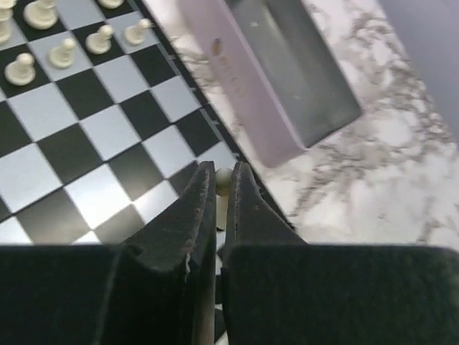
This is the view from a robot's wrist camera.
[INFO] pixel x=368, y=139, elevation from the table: 0 cm
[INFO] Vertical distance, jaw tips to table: 17 cm
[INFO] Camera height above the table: 28 cm
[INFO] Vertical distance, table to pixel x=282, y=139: 4 cm
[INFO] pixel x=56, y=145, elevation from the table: 2 cm
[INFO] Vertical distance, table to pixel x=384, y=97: 0 cm
